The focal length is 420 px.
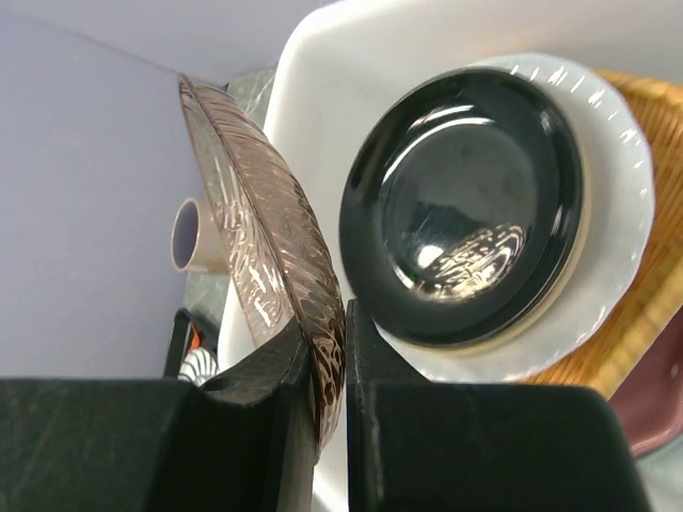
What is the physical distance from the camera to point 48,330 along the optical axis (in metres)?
0.684

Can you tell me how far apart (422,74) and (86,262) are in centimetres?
64.5

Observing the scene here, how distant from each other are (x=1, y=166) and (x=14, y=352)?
291mm

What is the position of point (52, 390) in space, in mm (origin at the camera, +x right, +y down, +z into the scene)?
(-25, 11, 34)

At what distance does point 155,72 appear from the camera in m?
0.713

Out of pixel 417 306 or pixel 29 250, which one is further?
pixel 29 250

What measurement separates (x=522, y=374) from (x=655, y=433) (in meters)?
0.075

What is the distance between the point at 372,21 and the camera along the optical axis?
0.923 ft

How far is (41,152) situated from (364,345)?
742mm

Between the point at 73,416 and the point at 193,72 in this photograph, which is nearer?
the point at 73,416

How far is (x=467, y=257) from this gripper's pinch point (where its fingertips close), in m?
0.096

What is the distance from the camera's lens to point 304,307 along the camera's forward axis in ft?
0.383

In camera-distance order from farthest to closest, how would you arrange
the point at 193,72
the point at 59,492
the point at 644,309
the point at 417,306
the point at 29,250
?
the point at 193,72 > the point at 29,250 > the point at 417,306 > the point at 644,309 > the point at 59,492

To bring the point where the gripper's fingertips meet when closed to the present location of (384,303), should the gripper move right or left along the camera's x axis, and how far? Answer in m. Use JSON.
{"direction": "right", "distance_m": 0.025}

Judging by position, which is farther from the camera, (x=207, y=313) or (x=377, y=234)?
(x=207, y=313)

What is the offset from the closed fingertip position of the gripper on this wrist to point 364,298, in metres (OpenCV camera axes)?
(0.014, 0.008, 0.101)

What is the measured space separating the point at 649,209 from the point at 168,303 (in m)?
0.793

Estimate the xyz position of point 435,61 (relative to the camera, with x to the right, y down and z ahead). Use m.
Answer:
(0.062, -0.139, 0.300)

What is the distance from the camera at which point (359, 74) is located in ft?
1.129

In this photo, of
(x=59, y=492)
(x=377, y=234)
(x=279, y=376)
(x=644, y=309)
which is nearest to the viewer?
(x=59, y=492)

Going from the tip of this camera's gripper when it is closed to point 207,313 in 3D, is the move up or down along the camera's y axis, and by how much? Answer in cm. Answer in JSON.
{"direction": "down", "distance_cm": 7.9}

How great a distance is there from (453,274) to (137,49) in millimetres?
687

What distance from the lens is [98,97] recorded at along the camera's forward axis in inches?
26.35

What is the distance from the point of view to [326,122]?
35.6 cm

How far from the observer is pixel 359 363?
8.7 centimetres

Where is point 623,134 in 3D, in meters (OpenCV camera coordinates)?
(0.115, -0.050, 0.174)

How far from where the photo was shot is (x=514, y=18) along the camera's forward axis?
0.232 meters
